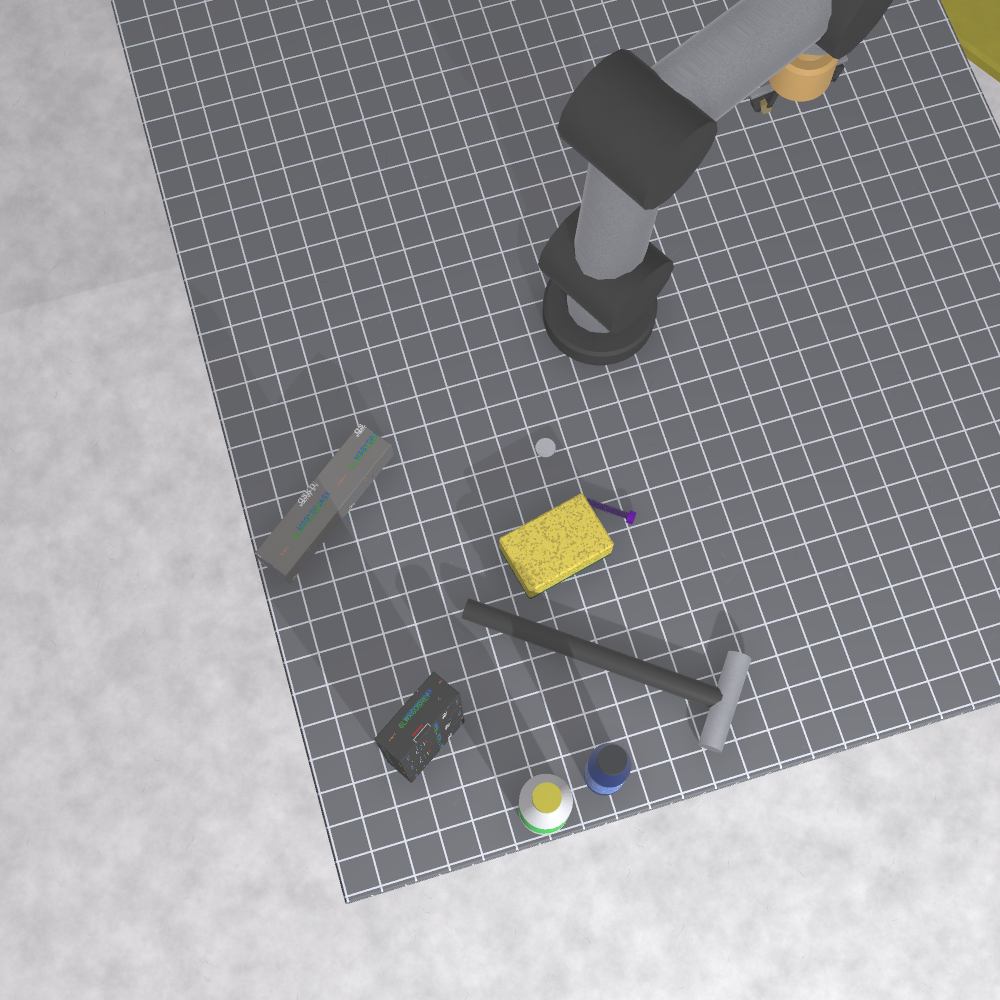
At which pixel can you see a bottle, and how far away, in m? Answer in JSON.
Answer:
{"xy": [545, 804], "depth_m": 1.498}

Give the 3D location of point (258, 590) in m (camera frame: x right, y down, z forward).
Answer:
(-0.405, 0.152, 2.476)

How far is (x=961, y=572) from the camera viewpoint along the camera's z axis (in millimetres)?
1694

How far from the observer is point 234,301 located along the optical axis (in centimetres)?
179.6

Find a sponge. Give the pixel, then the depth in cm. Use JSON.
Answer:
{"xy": [555, 545], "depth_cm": 166.3}

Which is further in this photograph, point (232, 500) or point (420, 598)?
point (232, 500)

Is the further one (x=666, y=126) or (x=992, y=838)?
(x=992, y=838)

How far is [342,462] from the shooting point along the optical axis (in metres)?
1.693

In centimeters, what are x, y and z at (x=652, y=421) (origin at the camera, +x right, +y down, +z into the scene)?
(18.1, -9.3, 174.9)

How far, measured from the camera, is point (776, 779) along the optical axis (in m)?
2.381

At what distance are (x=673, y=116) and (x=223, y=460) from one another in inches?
54.03

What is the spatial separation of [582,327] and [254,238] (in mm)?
424

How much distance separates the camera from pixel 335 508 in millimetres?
1677

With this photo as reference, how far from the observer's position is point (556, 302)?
175.7cm

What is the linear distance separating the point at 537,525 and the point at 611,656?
16.9cm

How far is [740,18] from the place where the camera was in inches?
56.98

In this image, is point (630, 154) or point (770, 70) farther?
point (770, 70)

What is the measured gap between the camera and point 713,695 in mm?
1627

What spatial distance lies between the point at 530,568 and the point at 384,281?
41.3 cm
